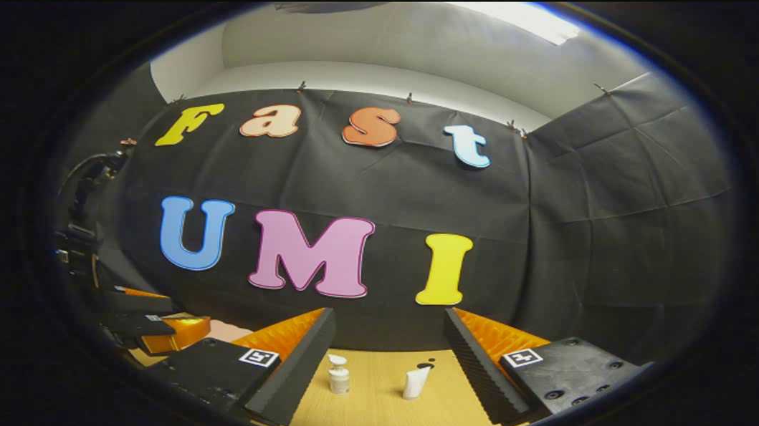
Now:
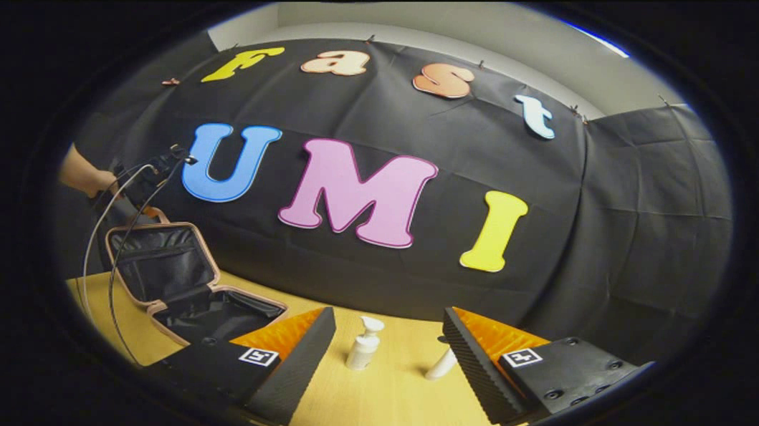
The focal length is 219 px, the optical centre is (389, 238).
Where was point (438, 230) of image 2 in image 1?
[389, 277]
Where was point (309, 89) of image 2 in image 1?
[250, 156]
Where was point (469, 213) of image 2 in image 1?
[414, 257]
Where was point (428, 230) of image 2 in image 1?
[378, 278]
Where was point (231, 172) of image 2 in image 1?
[201, 244]
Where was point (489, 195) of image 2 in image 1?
[430, 239]
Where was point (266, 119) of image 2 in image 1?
[219, 191]
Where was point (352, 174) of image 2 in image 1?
[300, 240]
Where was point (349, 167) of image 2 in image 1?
[296, 234]
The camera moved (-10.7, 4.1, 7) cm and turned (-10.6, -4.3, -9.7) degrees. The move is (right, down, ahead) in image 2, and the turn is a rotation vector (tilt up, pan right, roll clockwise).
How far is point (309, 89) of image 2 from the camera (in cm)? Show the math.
Match in image 1: (250, 156)
Lens distortion: too large to triangulate
Depth ~ 45.8 cm
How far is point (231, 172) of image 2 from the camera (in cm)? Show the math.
Match in image 1: (201, 244)
Lens distortion: too large to triangulate
Depth ~ 49.0 cm
